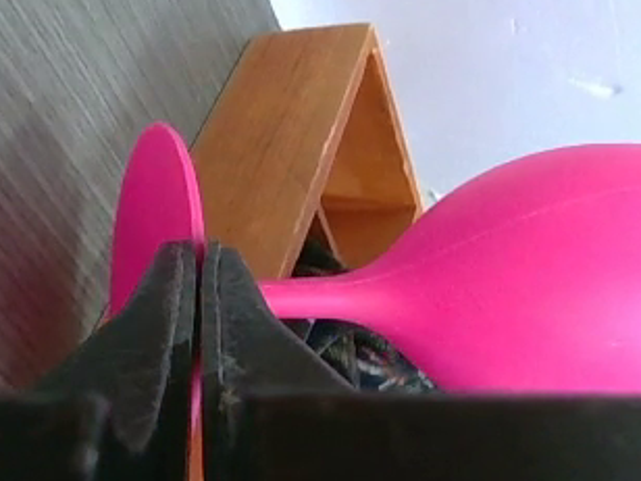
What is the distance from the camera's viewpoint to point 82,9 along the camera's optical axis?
0.212m

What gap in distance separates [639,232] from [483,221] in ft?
0.112

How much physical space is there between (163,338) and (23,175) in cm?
11.2

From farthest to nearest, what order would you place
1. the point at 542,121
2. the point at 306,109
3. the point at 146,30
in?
the point at 542,121
the point at 306,109
the point at 146,30

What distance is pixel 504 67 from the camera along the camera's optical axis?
370mm

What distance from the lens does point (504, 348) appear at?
7.56 inches

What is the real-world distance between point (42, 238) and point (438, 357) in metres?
0.099

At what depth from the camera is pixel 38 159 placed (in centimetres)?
19.7

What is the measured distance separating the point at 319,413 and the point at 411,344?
163mm

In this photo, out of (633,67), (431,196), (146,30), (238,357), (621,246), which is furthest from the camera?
(431,196)

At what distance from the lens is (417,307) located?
193 mm

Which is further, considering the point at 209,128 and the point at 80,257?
the point at 209,128

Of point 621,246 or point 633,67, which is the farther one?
point 633,67

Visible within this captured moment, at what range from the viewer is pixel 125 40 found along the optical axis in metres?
0.232

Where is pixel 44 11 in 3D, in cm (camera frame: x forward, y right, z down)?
(19.7, -7.0, -5.8)

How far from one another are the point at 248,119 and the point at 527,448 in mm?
242

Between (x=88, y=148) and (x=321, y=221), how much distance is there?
72 mm

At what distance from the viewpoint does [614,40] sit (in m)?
0.349

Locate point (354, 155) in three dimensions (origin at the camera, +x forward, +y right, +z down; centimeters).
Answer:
(33.2, 1.3, -3.5)

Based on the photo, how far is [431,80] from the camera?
15.11 inches

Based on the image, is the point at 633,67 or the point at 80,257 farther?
the point at 633,67

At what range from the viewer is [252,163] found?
9.97 inches

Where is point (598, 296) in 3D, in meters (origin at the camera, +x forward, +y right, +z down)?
(0.192, 0.061, 0.012)
